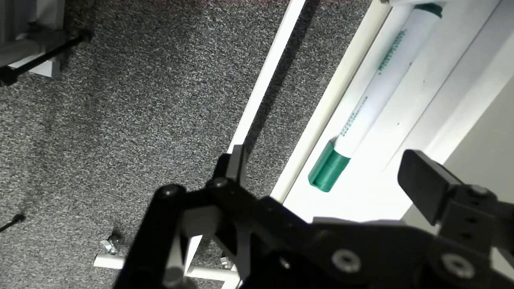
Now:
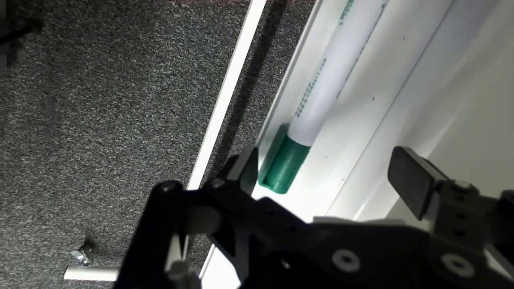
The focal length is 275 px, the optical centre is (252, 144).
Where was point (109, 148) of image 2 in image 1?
[141, 147]
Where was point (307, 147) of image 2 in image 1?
[348, 159]
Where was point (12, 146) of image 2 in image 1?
[56, 142]
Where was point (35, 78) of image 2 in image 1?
[82, 82]
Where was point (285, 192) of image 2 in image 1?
[328, 190]
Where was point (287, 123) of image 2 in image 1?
[334, 140]
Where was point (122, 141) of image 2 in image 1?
[153, 141]
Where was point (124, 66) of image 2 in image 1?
[161, 73]
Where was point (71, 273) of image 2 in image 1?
[100, 261]
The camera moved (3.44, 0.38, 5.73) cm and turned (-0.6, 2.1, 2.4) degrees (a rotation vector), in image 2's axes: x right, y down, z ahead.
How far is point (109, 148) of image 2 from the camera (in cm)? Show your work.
Same point in image 1: (141, 147)
Lens distortion: small
Corrected for the turn = (141, 147) rotated by (0.6, -2.1, -2.4) degrees = (129, 149)
Disparity in x = 129 - 109 = 20 px
Pixels from centre = 129 - 252 = -123 px
Depth = (focal length * move right - pixels from centre * move ahead) / disparity = (275 * 3.44 - (-123) * 5.73) / 20 = (946 - (-704.79)) / 20 = 1650.79 / 20 = 82.5 cm
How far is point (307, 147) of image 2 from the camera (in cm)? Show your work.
Same point in image 1: (348, 159)
Lens distortion: small
Corrected for the turn = (348, 159) rotated by (0.6, -2.1, -2.4) degrees = (337, 152)
Disparity in x = 337 - 307 = 30 px
Pixels from centre = 337 - 252 = 85 px
Depth = (focal length * move right - pixels from centre * move ahead) / disparity = (275 * 3.44 - 85 * 5.73) / 30 = (946 - 487.05) / 30 = 458.95 / 30 = 15.3 cm
